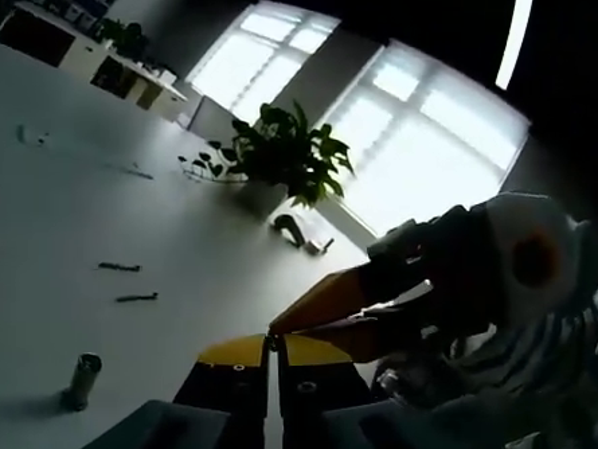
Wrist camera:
Operator: the depth at the point at (414, 132), in centimeters? Answer in JSON.
Robot: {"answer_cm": 240.6}
Operator: Determine the distance from the point at (203, 195) to the point at (339, 124). In centimeters, please. Answer in JSON.
Robot: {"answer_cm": 229.3}
Operator: Under 2 centimetres from the camera, the point at (403, 412)? Answer in JSON.
Robot: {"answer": false}
Operator: Need to know the nearer one: the point at (102, 55) or the point at (203, 195). Answer in JSON.
Robot: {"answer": "point at (203, 195)"}
Operator: If you stretched a string from the point at (102, 55) straight to the point at (403, 412), how long would it be, in centimeters? Answer in JSON.
Robot: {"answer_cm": 296.5}
Operator: Depth reading at the point at (339, 124), in centimeters? Answer in JSON.
Robot: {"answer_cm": 266.5}
